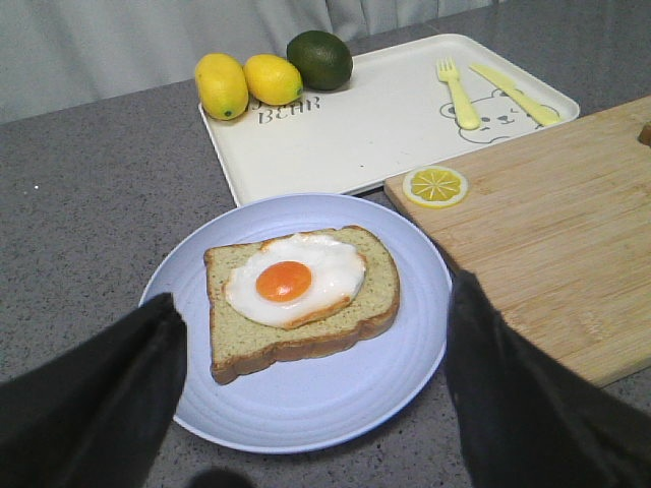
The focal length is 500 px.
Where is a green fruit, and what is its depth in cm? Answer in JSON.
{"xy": [319, 55], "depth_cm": 59.7}
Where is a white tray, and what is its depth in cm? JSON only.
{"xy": [340, 141], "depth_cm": 54.9}
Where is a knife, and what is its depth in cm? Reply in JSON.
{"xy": [543, 114], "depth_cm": 53.8}
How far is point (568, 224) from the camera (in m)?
0.401
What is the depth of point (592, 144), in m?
0.475
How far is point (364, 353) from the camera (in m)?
0.348
